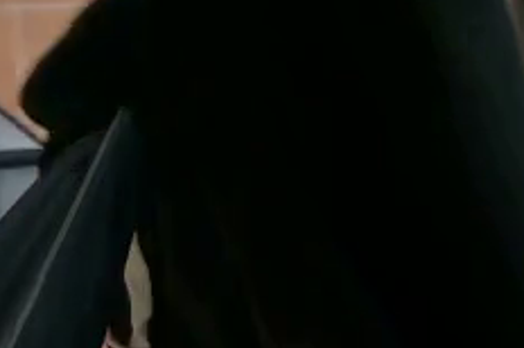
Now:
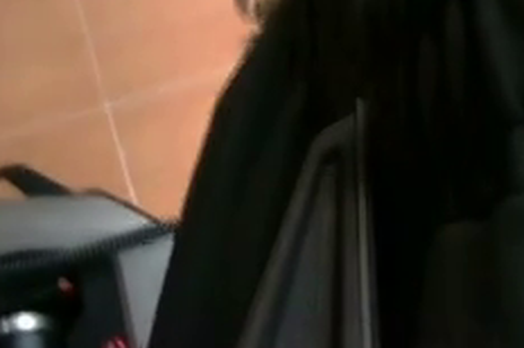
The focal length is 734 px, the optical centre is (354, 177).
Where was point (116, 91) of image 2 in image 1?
out of view
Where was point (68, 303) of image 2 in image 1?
out of view
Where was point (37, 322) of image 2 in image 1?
out of view
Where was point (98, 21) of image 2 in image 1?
out of view
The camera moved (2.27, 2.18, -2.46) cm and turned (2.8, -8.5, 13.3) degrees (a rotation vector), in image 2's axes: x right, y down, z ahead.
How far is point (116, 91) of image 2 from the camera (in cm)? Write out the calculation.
Match in image 1: out of view, so can't triangulate
Depth ≈ 130.0 cm
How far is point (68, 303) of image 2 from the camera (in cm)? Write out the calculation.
Match in image 1: out of view, so can't triangulate
Depth ≈ 99.7 cm
